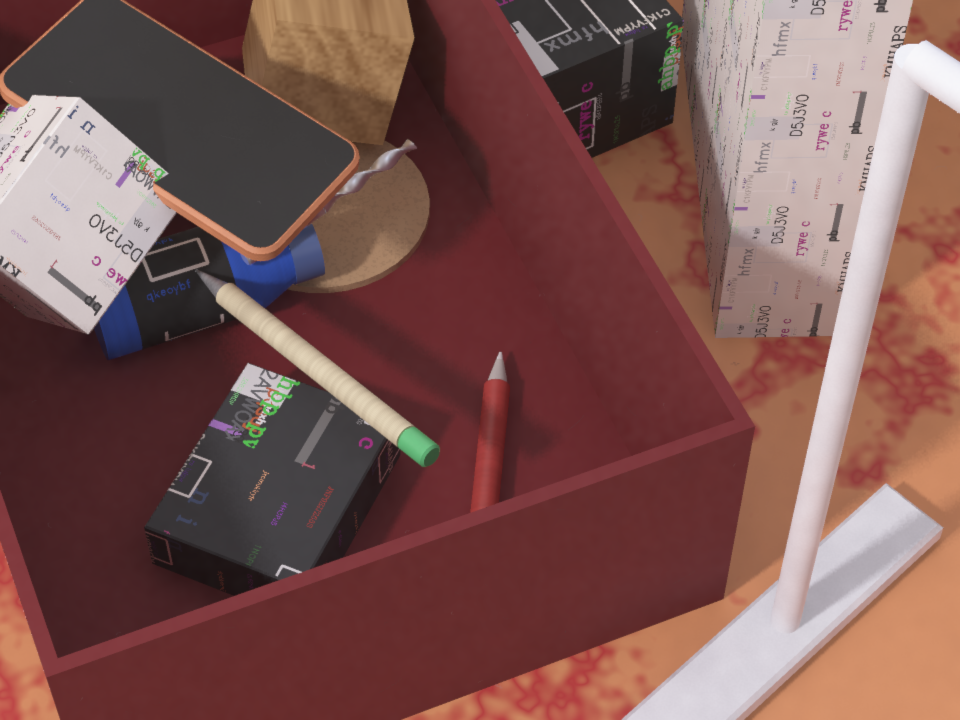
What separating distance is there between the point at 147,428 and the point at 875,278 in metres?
0.36

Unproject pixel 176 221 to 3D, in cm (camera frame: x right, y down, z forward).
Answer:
(-13.8, -6.3, 96.6)

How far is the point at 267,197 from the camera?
2.805ft

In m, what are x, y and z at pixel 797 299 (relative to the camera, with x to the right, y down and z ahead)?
(0.136, -0.026, 0.909)

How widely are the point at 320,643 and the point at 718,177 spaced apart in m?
0.29

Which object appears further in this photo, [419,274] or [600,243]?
[419,274]

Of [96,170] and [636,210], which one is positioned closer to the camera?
[96,170]

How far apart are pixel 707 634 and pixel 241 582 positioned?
0.608 feet

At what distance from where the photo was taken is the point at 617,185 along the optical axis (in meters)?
0.98

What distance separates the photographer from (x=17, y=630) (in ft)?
2.76

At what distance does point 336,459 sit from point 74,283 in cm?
12.5

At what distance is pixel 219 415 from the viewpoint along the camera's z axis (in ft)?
2.84

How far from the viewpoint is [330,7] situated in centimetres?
93.2

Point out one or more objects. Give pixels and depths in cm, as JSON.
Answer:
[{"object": "box", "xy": [72, 211], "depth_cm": 83.6}, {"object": "bottle", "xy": [183, 296], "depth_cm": 89.5}]

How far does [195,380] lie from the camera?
91.2 centimetres

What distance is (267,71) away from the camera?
933 mm

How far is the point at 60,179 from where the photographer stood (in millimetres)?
832
